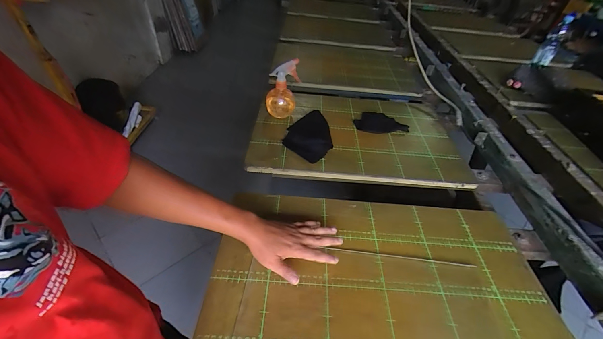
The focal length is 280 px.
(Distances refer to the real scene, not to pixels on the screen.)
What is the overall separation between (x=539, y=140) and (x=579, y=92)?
1.085 feet

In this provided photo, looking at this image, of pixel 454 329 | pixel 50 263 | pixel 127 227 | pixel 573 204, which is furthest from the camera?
pixel 127 227

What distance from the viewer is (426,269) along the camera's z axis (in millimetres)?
510

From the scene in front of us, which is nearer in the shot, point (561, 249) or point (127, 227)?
point (561, 249)

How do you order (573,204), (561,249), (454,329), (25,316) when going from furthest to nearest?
1. (573,204)
2. (561,249)
3. (454,329)
4. (25,316)

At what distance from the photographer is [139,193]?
0.405m

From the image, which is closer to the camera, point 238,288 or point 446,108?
point 238,288

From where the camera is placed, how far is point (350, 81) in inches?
40.80

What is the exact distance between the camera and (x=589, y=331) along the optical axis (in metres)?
1.269

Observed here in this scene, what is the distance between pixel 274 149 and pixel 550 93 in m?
1.144

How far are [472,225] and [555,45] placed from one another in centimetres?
104.5

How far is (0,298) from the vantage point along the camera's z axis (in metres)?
0.173

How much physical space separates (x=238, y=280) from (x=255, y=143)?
0.376 meters

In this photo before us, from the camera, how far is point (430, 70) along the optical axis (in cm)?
110.5

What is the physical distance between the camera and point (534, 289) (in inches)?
19.37

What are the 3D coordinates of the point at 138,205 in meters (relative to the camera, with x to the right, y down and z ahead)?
(-0.247, 0.055, 0.417)

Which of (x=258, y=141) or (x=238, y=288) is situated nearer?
(x=238, y=288)

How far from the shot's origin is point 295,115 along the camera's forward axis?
846mm

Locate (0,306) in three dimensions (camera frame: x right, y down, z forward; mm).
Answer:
(-188, 85, 171)

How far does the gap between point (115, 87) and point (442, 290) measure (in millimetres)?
2261

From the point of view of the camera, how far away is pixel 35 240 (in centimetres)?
19.8

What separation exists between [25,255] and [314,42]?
1.358 m

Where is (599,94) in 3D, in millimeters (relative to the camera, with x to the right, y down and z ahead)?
(956, -240, 882)
